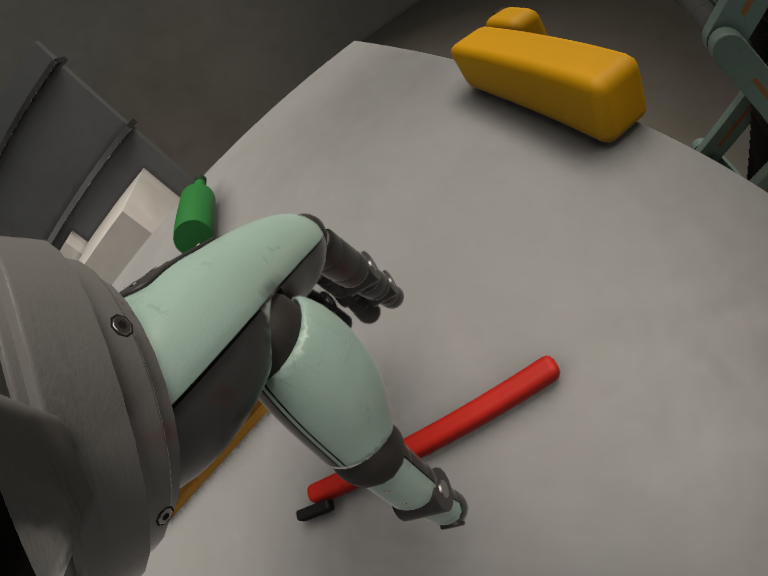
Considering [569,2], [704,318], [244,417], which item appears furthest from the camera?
[569,2]

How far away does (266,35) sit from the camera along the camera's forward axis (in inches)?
140.39

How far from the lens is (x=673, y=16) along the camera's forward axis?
1.436 m

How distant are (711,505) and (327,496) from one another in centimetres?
22.2

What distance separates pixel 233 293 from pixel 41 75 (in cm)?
324.0

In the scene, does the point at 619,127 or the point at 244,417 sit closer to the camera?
the point at 244,417

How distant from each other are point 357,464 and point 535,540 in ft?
0.434

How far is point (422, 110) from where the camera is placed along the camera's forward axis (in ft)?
1.471

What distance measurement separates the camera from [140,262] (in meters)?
0.869

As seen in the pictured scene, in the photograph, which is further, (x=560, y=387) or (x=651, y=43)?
(x=651, y=43)

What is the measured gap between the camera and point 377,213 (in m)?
0.382

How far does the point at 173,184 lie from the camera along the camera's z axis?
2.740m

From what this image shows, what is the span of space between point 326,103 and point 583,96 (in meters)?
0.529

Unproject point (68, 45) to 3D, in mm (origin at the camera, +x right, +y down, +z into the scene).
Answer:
(-3348, -2574, 2703)

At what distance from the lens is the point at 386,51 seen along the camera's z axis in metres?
0.658

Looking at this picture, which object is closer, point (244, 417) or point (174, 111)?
point (244, 417)

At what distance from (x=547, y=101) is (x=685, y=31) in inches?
84.03

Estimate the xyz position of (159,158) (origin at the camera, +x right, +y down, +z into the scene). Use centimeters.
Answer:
(-170.3, -98.3, 257.5)

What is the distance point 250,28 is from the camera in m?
3.454

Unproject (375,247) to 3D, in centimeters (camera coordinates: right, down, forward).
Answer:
(-0.8, -3.6, 35.6)

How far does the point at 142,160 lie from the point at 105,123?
1.400ft

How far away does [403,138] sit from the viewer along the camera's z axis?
0.435 meters

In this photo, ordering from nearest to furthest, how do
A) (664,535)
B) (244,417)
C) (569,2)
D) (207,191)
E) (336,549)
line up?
(244,417) < (664,535) < (336,549) < (207,191) < (569,2)
